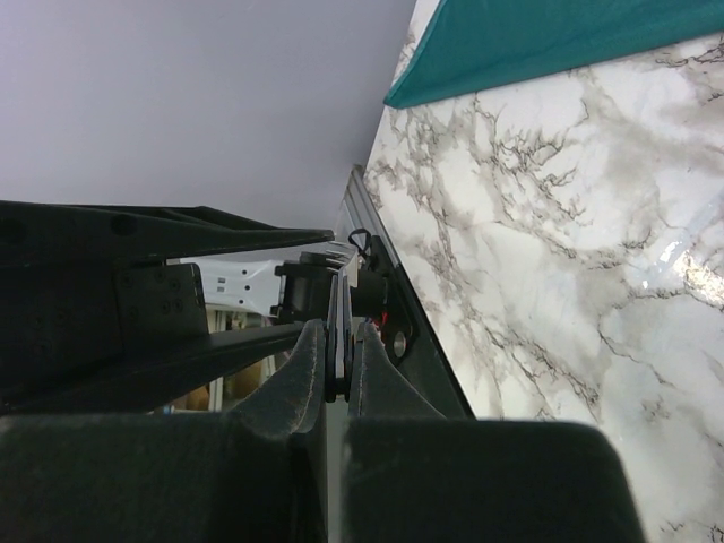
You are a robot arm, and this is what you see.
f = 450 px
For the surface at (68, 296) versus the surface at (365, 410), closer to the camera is the surface at (365, 410).
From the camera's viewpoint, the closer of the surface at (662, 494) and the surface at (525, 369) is the surface at (662, 494).
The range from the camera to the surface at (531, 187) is 14 inches.
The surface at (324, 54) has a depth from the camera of 26 inches.
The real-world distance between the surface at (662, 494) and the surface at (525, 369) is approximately 5 inches.
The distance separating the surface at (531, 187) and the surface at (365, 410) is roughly 12 inches.
